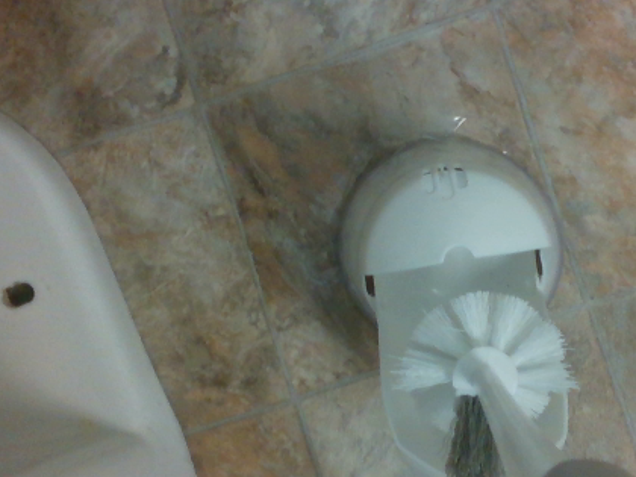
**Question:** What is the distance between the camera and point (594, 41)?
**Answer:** 56.1 centimeters.

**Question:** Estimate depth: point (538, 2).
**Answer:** 56.4 centimeters.

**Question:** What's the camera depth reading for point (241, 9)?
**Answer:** 58.4 centimeters.

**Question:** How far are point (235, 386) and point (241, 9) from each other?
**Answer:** 23.9 centimeters.

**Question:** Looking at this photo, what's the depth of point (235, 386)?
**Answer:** 58.8 centimeters.

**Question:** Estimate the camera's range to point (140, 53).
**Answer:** 59.0 centimeters.

